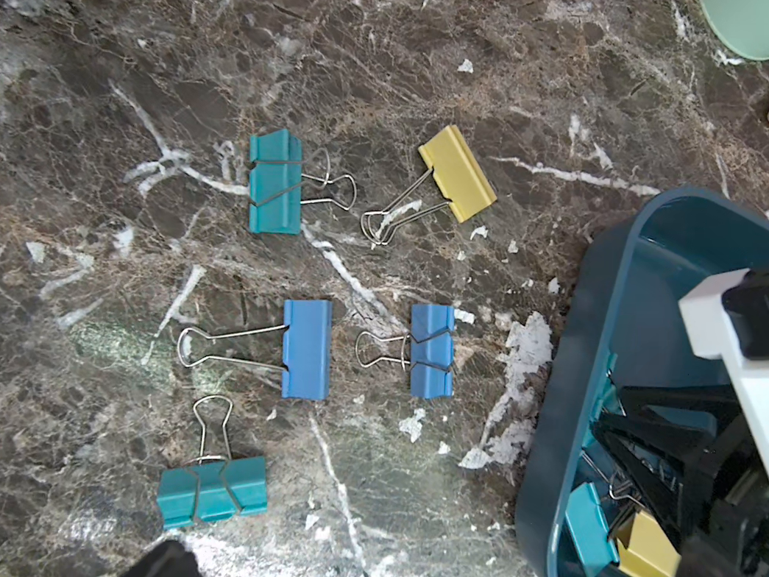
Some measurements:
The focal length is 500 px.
If the aim is to nudge the blue clip at [302, 369] so it ends up further from the yellow binder clip at [463, 185], should the gripper contact the blue clip at [302, 369] on its right or left side from the camera's perspective? -> Right
In the camera's image, would moving the yellow binder clip at [463, 185] straight to the right head it toward the blue clip at [302, 369]? -> No
Looking from the bottom of the picture upward, is the yellow binder clip at [463, 185] seen earlier than the blue clip at [302, 369]? -> No
If objects in the photo were listed from top to bottom, which of the blue clip at [302, 369] or the yellow binder clip at [463, 185] would come earlier? -> The yellow binder clip
